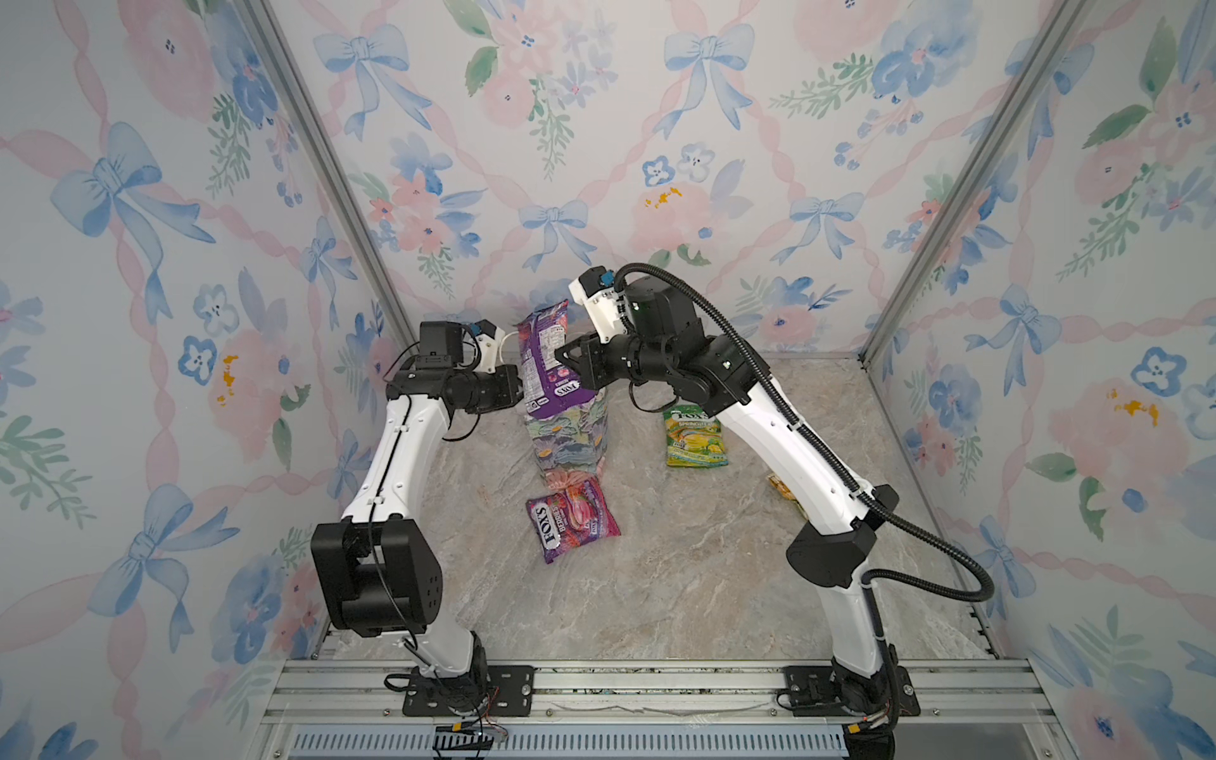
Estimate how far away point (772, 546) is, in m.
0.91
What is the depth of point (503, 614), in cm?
83.2
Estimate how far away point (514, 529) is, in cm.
93.2
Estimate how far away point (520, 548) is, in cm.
90.7
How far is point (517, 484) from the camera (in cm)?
99.6
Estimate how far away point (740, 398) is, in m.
0.49
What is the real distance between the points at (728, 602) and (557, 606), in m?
0.30
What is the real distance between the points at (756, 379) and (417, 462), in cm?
37.1
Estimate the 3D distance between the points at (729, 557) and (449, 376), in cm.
61.3
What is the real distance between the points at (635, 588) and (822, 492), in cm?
47.9
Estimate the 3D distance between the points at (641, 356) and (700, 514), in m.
0.50
